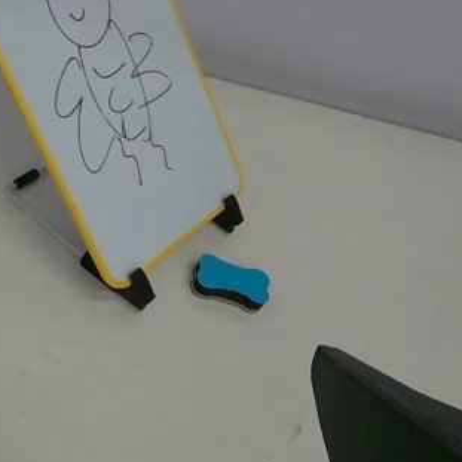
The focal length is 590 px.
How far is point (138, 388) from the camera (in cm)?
47.5
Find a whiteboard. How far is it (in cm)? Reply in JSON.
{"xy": [73, 6], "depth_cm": 46.2}
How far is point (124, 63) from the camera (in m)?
0.495
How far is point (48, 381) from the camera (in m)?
0.456
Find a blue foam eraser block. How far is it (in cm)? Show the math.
Location: (219, 280)
Edge pixels: (193, 271), (269, 293)
Size in pixels = sqrt((269 - 193)^2 + (293 - 271)^2) = 79 px
Physical size ≈ 7.5 cm
Distance from the camera = focal length * physical size / size in pixels = 590 * 7.5 / 79 = 56.0 cm
